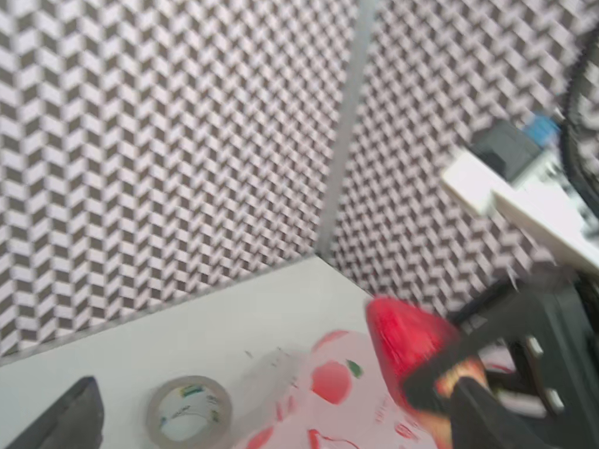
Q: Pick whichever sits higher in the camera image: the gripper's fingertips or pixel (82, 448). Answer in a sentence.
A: In the camera image, the gripper's fingertips appear higher than pixel (82, 448).
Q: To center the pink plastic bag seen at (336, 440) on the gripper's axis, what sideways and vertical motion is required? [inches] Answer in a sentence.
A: Aligning the claw with the pink plastic bag seen at (336, 440) in gripper coordinates takes 2.6 in right and 11.4 in down.
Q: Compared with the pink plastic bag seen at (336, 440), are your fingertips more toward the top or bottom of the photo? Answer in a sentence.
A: The fingertips are nearer the top of the photo than the pink plastic bag seen at (336, 440).
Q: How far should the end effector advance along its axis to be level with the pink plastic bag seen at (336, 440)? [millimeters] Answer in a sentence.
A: For the fingertips to be even with the pink plastic bag seen at (336, 440), the arm must advance 164 mm.
